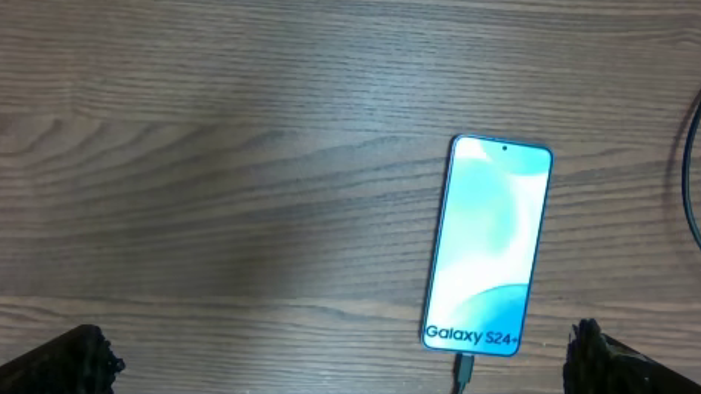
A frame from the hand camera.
the phone at x=500, y=169 grip opening = 7.5 cm
the phone at x=500, y=169 longest dimension = 15.7 cm
the phone at x=500, y=169 distance to camera = 34.3 cm
